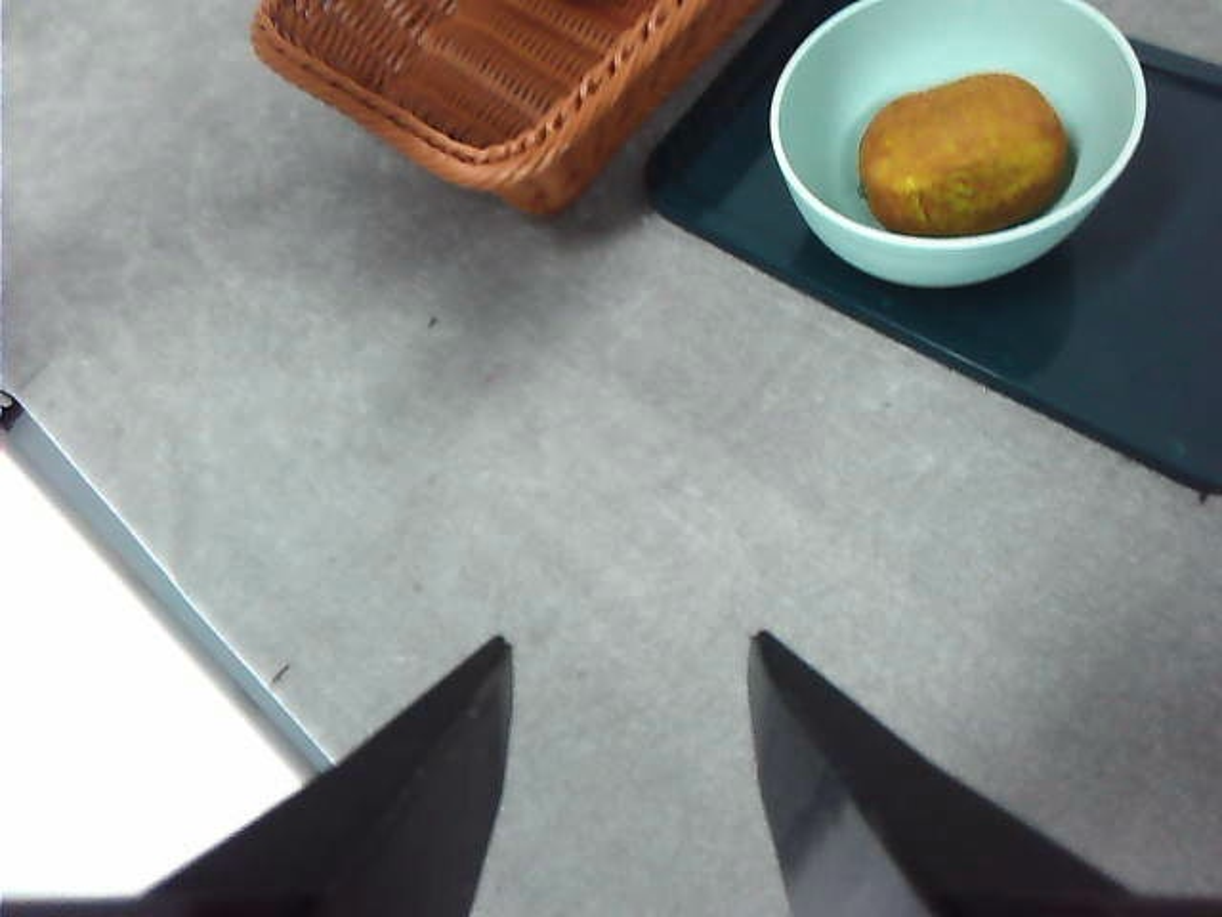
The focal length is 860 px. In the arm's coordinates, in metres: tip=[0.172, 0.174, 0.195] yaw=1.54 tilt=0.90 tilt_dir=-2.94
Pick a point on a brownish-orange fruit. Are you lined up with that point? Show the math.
Brownish-orange fruit: pixel (965, 157)
Going straight down, the gripper lands at: (778, 806)
Offset right in the image ≈ 0.086 m
Offset up in the image ≈ 0.202 m
Image right, in the arm's axes = (cos(yaw), sin(yaw)) = (cos(1.54), sin(1.54)) = (0.031, 1.000)
Image up, in the arm's axes = (-sin(yaw), cos(yaw)) = (-1.000, 0.031)
Move = offset right · image right + offset up · image up = 0.086 · (0.031, 1.000) + 0.202 · (-1.000, 0.031) = (-0.199, 0.092) m
Target = tip + move = (0.172, 0.174) + (-0.199, 0.092) = (-0.027, 0.266) m
Distance to move = √((-0.199)² + 0.092²) = 0.219 m
Lined up (within 0.02 m)? 0.219 ≥ 0.02, so no
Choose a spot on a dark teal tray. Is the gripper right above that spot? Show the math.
Dark teal tray: pixel (1100, 335)
Going straight down, the gripper lands at: (778, 806)
Offset right in the image ≈ 0.126 m
Offset up in the image ≈ 0.154 m
Image right, in the arm's axes = (cos(yaw), sin(yaw)) = (cos(1.54), sin(1.54)) = (0.031, 1.000)
Image up, in the arm's axes = (-sin(yaw), cos(yaw)) = (-1.000, 0.031)
Move = offset right · image right + offset up · image up = 0.126 · (0.031, 1.000) + 0.154 · (-1.000, 0.031) = (-0.150, 0.131) m
Target = tip + move = (0.172, 0.174) + (-0.150, 0.131) = (0.022, 0.305) m
Distance to move = √((-0.150)² + 0.131²) = 0.199 m
Lined up (within 0.02 m)? 0.199 ≥ 0.02, so no
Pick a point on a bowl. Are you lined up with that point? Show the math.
Bowl: pixel (884, 48)
Going straight down, the gripper lands at: (778, 806)
Offset right in the image ≈ 0.067 m
Offset up in the image ≈ 0.266 m
Image right, in the arm's axes = (cos(yaw), sin(yaw)) = (cos(1.54), sin(1.54)) = (0.031, 1.000)
Image up, in the arm's axes = (-sin(yaw), cos(yaw)) = (-1.000, 0.031)
Move = offset right · image right + offset up · image up = 0.067 · (0.031, 1.000) + 0.266 · (-1.000, 0.031) = (-0.264, 0.075) m
Target = tip + move = (0.172, 0.174) + (-0.264, 0.075) = (-0.092, 0.249) m
Distance to move = √((-0.264)² + 0.075²) = 0.274 m
Lined up (within 0.02 m)? 0.274 ≥ 0.02, so no
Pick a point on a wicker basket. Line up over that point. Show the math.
Wicker basket: pixel (510, 96)
Going straight down, the gripper lands at: (778, 806)
Offset right in the image ≈ -0.102 m
Offset up in the image ≈ 0.319 m
Image right, in the arm's axes = (cos(yaw), sin(yaw)) = (cos(1.54), sin(1.54)) = (0.031, 1.000)
Image up, in the arm's axes = (-sin(yaw), cos(yaw)) = (-1.000, 0.031)
Move = offset right · image right + offset up · image up = -0.102 · (0.031, 1.000) + 0.319 · (-1.000, 0.031) = (-0.322, -0.092) m
Target = tip + move = (0.172, 0.174) + (-0.322, -0.092) = (-0.150, 0.082) m
Distance to move = √((-0.322)² + (-0.092)²) = 0.335 m
Lined up already (within 0.02 m)? 0.335 ≥ 0.02, so no
